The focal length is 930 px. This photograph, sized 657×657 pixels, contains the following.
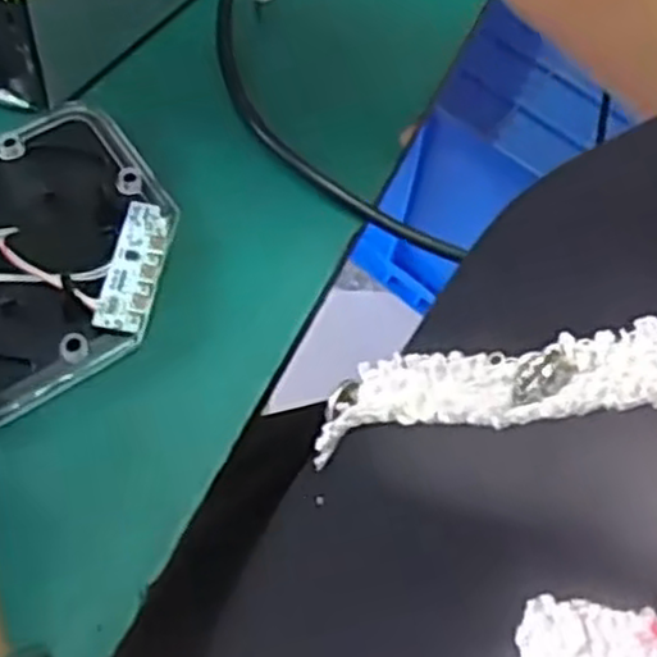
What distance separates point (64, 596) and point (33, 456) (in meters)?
0.052

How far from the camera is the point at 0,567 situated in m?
0.342

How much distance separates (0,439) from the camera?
1.168 feet

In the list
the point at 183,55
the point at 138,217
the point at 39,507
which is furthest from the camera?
the point at 183,55

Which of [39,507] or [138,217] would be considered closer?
[39,507]

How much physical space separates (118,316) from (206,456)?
65 mm

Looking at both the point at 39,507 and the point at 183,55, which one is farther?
the point at 183,55

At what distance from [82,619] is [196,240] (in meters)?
0.152

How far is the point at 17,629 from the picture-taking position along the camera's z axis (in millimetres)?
335

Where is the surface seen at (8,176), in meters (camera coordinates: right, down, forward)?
(-0.143, -0.068, 0.402)

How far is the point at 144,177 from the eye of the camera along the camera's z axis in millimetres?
402

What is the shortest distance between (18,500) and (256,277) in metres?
0.129

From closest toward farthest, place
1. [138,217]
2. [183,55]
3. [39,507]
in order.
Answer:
[39,507] → [138,217] → [183,55]

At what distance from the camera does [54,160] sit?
0.408 meters

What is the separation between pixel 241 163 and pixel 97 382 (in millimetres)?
118

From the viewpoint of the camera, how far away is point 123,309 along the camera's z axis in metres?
0.371

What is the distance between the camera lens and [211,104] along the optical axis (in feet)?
1.431

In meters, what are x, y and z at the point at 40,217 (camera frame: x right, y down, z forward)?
(-0.127, -0.050, 0.400)

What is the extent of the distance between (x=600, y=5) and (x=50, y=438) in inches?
10.88

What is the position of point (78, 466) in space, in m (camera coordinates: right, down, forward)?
(-0.096, 0.051, 0.361)

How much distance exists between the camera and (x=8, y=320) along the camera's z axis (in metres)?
0.372

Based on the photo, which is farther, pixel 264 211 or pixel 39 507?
pixel 264 211

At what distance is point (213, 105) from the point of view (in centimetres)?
43.6
